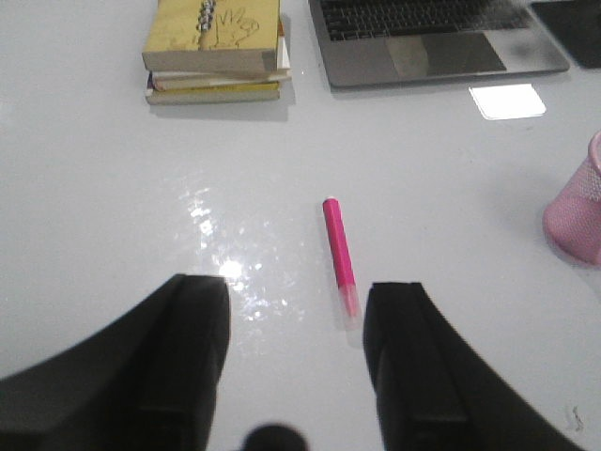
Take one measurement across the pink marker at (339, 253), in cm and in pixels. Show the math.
True size ~ 12.1 cm
Edge pixels: (328, 197), (354, 325)
Size in pixels = sqrt((354 - 328)**2 + (325 - 197)**2) = 131 px
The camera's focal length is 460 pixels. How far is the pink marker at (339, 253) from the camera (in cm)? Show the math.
Depth = focal length * true size / size in pixels = 460 * 12.1 / 131 = 42.5 cm
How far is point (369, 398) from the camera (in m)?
0.342
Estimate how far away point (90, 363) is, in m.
0.076
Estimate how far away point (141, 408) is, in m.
0.079
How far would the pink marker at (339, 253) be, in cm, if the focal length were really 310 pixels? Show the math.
Depth = focal length * true size / size in pixels = 310 * 12.1 / 131 = 28.6 cm
